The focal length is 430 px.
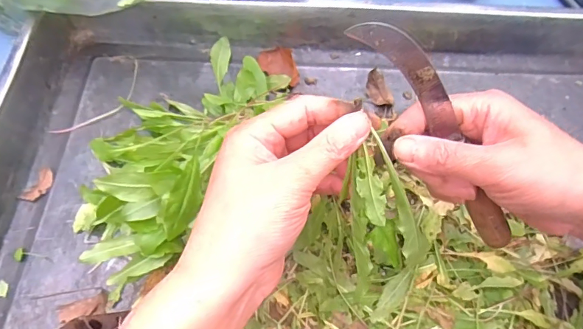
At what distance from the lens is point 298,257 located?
1.102 feet

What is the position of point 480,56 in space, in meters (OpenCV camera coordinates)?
(0.192, -0.110, 0.419)

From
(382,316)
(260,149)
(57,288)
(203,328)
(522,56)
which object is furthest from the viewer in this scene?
(522,56)

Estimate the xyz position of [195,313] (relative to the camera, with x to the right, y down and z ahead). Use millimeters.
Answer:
(-44, 69, 207)

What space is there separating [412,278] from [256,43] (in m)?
0.27

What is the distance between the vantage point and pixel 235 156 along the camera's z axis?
0.758 feet

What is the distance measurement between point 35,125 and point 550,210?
1.338ft

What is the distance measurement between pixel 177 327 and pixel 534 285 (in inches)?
10.06

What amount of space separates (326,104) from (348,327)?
6.48 inches

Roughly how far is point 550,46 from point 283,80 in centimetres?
26.9

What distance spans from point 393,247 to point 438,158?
72 mm

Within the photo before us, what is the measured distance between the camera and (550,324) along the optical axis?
0.953 ft

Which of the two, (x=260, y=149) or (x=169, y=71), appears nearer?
(x=260, y=149)

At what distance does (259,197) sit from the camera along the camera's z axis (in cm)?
21.4

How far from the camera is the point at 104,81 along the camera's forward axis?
434 millimetres

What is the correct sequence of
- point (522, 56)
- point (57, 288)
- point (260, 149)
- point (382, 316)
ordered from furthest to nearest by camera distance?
point (522, 56), point (57, 288), point (382, 316), point (260, 149)

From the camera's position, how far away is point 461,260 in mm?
324

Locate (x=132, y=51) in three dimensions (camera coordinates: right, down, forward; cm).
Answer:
(-15.6, -11.2, 44.8)

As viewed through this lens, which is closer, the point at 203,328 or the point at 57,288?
the point at 203,328

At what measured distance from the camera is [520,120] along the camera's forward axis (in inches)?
8.88

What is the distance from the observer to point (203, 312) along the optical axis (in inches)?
8.20

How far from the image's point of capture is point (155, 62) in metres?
0.44

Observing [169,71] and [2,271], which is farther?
[169,71]
